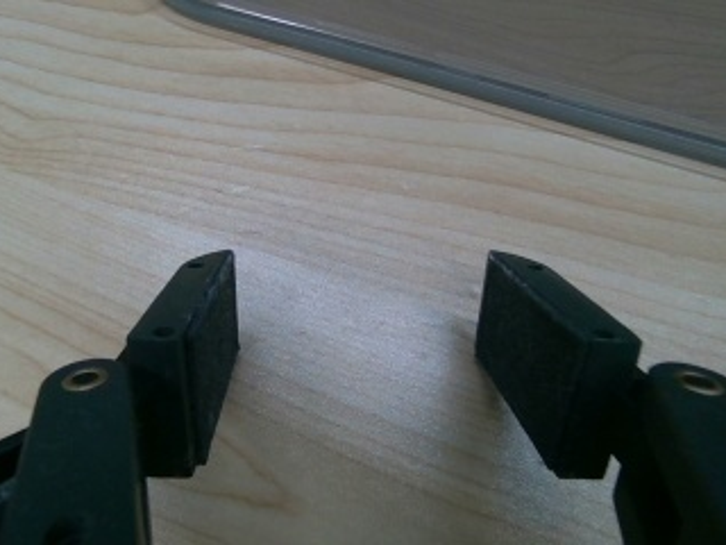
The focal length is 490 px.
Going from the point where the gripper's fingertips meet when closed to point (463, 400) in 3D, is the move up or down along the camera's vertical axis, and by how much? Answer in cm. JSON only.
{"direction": "down", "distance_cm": 2.0}

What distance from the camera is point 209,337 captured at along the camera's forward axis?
0.073 m

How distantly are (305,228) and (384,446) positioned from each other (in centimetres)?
5.5

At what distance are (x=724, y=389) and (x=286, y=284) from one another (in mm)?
80

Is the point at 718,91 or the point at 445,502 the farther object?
the point at 718,91

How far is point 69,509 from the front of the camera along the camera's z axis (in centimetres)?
4.4

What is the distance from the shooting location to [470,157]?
0.452 feet

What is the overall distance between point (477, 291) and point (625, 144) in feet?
0.220

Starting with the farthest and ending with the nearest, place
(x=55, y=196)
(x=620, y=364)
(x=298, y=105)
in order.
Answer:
(x=298, y=105), (x=55, y=196), (x=620, y=364)

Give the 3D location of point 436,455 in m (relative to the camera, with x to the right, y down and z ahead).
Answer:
(0.014, 0.036, 0.099)

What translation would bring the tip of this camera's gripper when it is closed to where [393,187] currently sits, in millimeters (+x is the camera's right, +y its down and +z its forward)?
(9, -29, 18)

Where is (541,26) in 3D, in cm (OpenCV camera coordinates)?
(5.8, -8.1, 16.7)

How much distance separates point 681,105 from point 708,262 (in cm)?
5.4

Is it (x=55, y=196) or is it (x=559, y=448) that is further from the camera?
(x=55, y=196)

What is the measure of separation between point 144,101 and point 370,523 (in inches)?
5.01

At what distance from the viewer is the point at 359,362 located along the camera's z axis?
0.349 ft

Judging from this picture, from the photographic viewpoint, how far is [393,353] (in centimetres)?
10.8

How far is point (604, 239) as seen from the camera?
0.127 meters

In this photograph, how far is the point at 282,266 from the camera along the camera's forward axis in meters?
0.116

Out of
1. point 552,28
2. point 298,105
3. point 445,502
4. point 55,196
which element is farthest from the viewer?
point 552,28

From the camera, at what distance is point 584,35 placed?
16.6cm

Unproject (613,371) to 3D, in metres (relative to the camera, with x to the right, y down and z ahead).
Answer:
(0.034, 0.013, 0.070)

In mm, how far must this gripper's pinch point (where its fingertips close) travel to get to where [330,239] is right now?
18

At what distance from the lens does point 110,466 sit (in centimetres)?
4.8

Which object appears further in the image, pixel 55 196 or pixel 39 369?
pixel 55 196

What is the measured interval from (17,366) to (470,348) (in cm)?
9.8

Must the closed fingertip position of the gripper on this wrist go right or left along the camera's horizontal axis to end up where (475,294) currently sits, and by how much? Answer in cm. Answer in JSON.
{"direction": "right", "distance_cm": 2.7}
